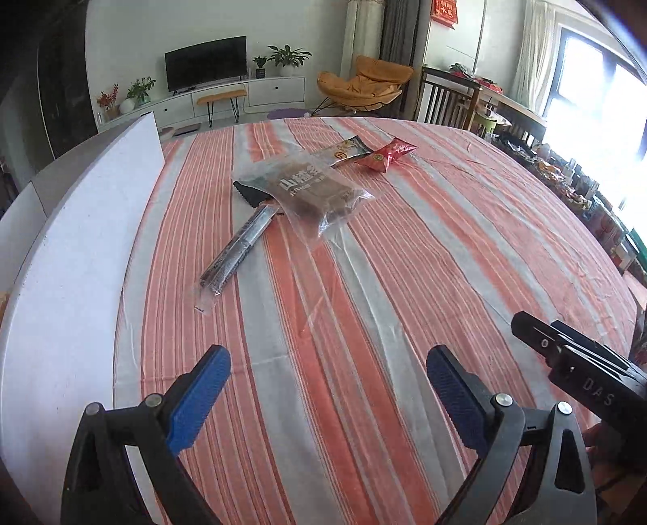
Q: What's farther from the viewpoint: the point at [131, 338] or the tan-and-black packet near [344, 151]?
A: Of the pair the point at [131, 338] and the tan-and-black packet near [344, 151], the one farther out is the tan-and-black packet near [344, 151].
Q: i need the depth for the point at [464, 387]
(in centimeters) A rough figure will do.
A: In camera coordinates, the point at [464, 387] has a depth of 7 centimeters.
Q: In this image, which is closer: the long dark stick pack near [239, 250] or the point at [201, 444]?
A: Depth-wise, of the long dark stick pack near [239, 250] and the point at [201, 444], the nearer is the point at [201, 444].
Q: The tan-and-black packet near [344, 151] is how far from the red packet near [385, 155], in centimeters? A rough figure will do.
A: The straight-line distance between the red packet near [385, 155] and the tan-and-black packet near [344, 151] is 6 centimeters.
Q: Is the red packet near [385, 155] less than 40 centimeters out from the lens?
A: Yes
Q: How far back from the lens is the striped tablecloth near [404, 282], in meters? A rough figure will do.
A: The striped tablecloth near [404, 282] is at a depth of 0.19 meters.
